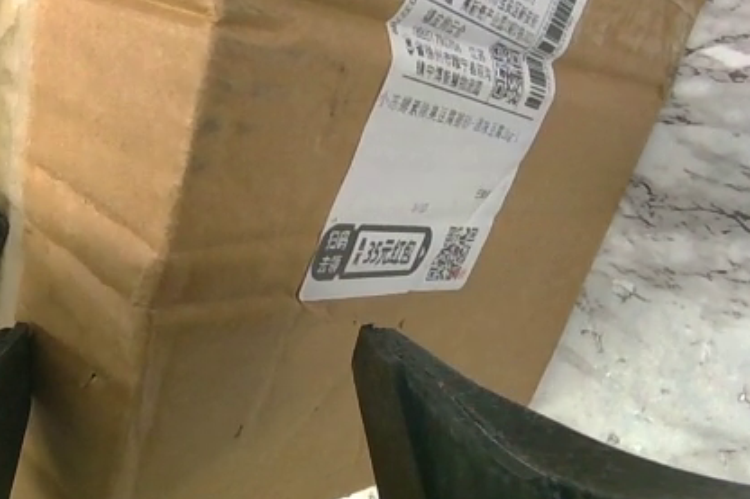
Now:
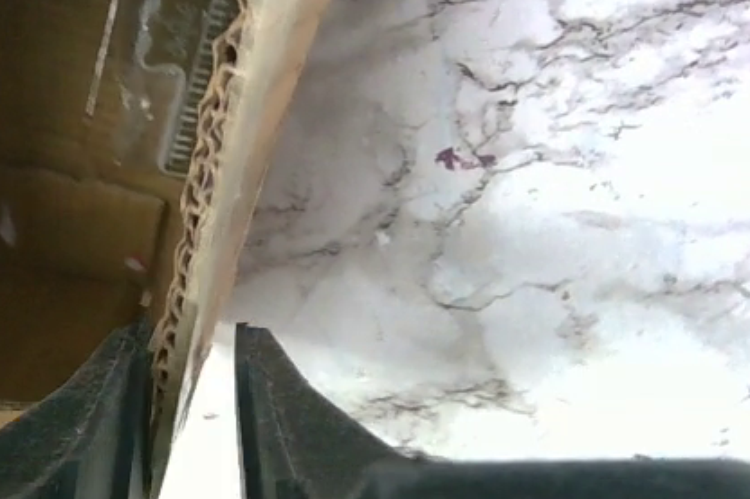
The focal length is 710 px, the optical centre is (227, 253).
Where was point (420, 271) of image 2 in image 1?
hidden
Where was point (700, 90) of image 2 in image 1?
[715, 299]
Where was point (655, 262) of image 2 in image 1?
[608, 419]
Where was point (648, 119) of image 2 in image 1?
[658, 299]
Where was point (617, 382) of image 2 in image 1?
hidden
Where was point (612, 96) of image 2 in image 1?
[636, 262]
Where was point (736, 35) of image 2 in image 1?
out of view
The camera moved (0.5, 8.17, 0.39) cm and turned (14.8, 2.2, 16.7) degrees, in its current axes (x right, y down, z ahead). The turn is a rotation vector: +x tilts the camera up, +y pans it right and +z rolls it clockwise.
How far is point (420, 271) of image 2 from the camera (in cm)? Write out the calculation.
Match in image 1: hidden, so can't triangulate
Estimated depth ≈ 30.4 cm
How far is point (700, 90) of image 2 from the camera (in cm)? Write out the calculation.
Match in image 1: (715, 299)
Lens distortion: too large to triangulate
Estimated depth ≈ 22.8 cm
